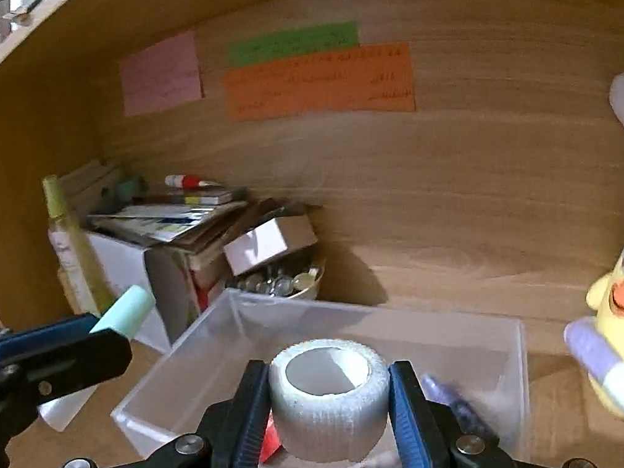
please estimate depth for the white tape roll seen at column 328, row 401 The estimated depth of the white tape roll seen at column 328, row 401 from the camera is 10.2 cm.
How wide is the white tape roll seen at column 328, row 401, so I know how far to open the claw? A grasp on the white tape roll seen at column 328, row 401 requires a jaw opening of about 3.4 cm.
